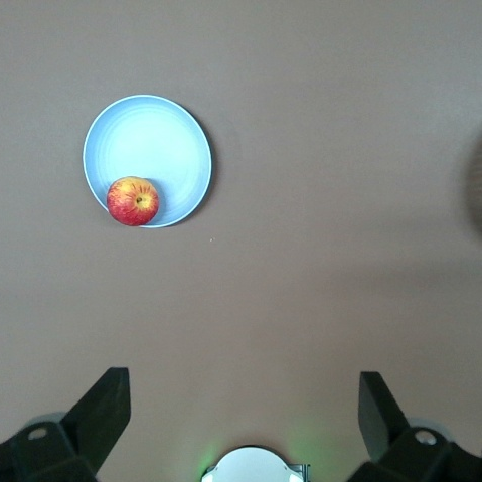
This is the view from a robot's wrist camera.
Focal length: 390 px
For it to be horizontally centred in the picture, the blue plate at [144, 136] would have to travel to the right.
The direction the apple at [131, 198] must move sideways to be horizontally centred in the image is right.
